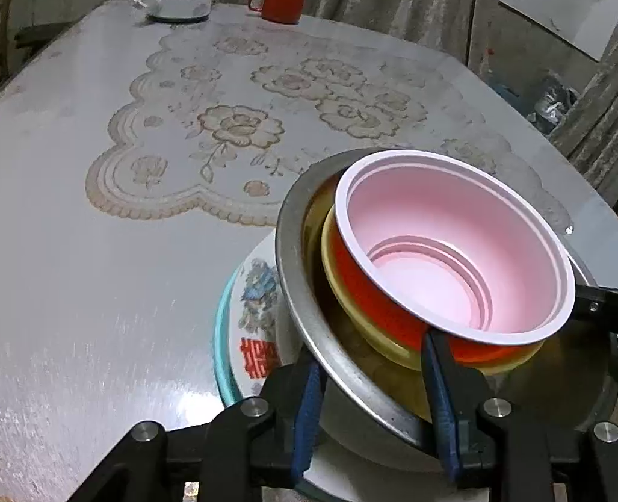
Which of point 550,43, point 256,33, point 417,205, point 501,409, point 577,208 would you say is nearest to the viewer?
point 501,409

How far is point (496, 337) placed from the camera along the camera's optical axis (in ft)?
0.362

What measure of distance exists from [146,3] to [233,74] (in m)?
0.357

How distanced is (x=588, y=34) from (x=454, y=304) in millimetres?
3169

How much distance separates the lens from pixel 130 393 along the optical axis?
0.172 metres

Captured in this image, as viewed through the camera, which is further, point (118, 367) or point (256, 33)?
point (256, 33)

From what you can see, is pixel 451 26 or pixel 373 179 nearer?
pixel 373 179

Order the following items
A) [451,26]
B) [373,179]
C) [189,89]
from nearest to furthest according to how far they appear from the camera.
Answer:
1. [373,179]
2. [189,89]
3. [451,26]

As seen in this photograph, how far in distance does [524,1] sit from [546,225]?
8.845ft

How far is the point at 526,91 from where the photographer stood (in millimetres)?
2282

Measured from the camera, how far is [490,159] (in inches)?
18.37

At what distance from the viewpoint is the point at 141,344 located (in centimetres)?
19.2

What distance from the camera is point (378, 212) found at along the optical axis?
0.580 feet

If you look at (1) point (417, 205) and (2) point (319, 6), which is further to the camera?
(2) point (319, 6)

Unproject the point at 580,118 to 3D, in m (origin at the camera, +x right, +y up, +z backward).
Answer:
(1.845, 0.925, -1.934)

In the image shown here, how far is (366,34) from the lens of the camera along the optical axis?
0.798m

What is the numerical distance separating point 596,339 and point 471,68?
78.34 inches

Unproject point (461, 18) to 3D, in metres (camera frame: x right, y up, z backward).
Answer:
(0.751, 1.231, -1.542)

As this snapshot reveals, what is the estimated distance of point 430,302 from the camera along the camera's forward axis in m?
0.168

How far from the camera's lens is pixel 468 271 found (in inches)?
7.26

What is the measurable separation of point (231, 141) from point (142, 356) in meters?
0.226

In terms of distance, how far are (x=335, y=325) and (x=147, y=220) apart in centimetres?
18.5

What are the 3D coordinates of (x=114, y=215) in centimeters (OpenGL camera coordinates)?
(-14.6, 2.4, -24.7)
